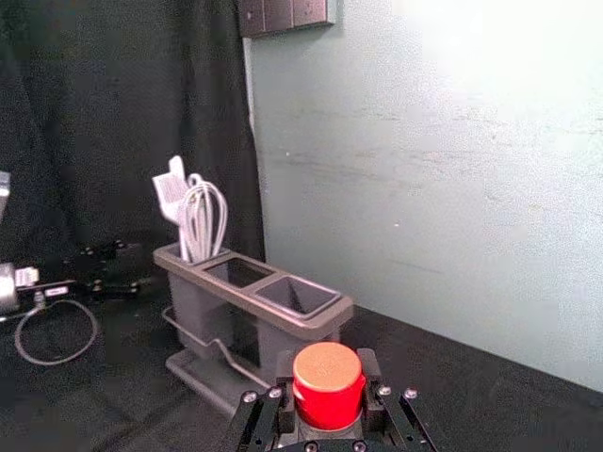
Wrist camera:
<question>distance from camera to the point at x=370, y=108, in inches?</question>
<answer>31.9 inches, roughly.</answer>
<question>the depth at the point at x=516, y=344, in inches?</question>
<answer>I'd estimate 29.9 inches.</answer>
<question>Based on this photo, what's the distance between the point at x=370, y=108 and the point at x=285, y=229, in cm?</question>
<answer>About 42.5 centimeters apart.</answer>
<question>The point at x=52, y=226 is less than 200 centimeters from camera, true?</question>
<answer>yep</answer>
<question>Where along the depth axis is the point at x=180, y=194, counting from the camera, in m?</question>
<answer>The camera is 0.394 meters from the point at x=180, y=194.</answer>
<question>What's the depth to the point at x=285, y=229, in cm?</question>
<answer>107.6 centimeters.</answer>
